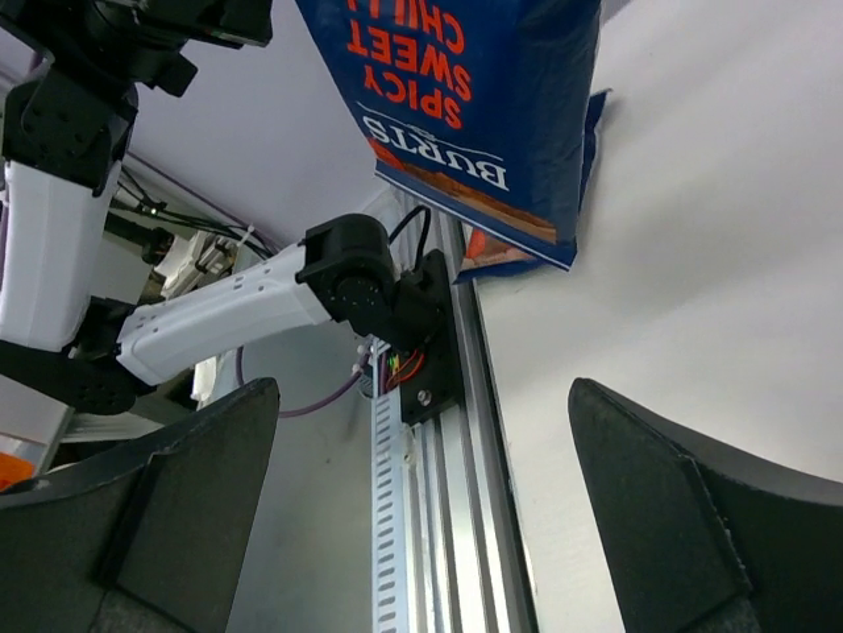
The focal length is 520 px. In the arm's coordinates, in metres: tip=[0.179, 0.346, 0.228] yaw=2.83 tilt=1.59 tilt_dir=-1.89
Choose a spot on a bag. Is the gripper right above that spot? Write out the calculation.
Bag: pixel (490, 257)
Where the gripper would land: (700, 558)
Gap right in the image: about -0.089 m
Gap up in the image: about 0.281 m
Image right, in the arm's axes = (cos(yaw), sin(yaw)) = (cos(2.83), sin(2.83)) = (-0.952, 0.307)
Image up, in the arm's axes = (-sin(yaw), cos(yaw)) = (-0.307, -0.952)
Move = gap right * image right + gap up * image up = -0.089 * (-0.952, 0.307) + 0.281 * (-0.307, -0.952) = (-0.002, -0.295) m
New position = tip + move = (0.179, 0.346) + (-0.002, -0.295) = (0.177, 0.051) m
Distance to move = sqrt((-0.002)^2 + (-0.295)^2) = 0.295 m
Lined up (within 0.02 m)? 0.295 >= 0.02, so no
